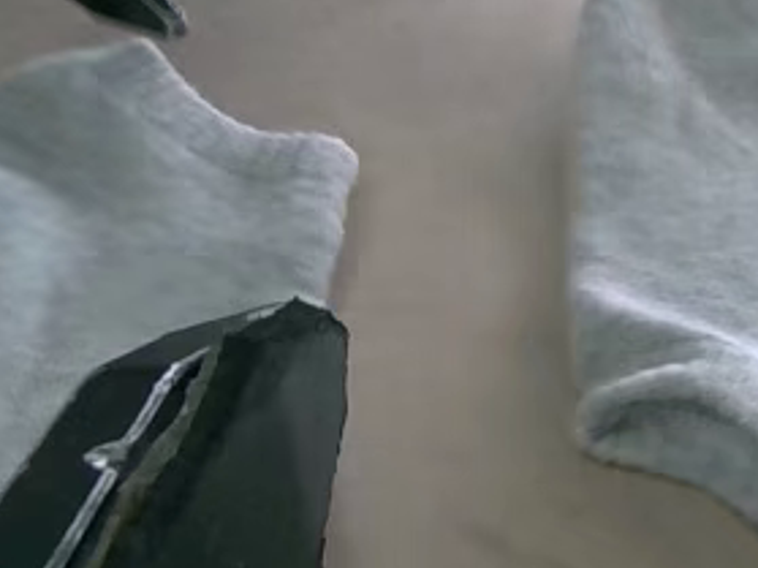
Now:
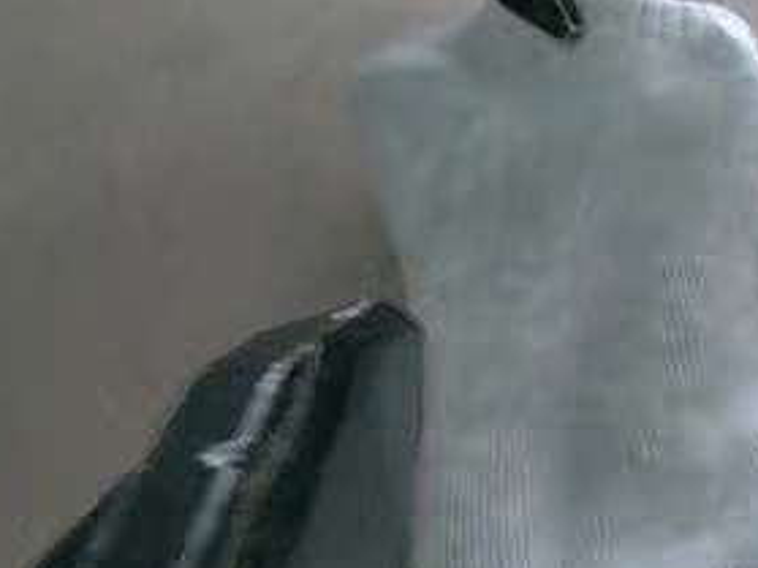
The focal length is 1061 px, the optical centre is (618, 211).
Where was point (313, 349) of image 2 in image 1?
on the gripper
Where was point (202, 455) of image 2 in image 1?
on the gripper
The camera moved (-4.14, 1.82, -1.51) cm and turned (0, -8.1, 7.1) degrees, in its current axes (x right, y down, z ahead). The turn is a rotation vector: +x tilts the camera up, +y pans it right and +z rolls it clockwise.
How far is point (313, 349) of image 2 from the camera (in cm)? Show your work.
Same point in image 1: it moves with the camera, so can't triangulate
Estimated depth ~ 8.2 cm
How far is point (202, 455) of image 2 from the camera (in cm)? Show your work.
Same point in image 1: it moves with the camera, so can't triangulate
Estimated depth ~ 6.8 cm
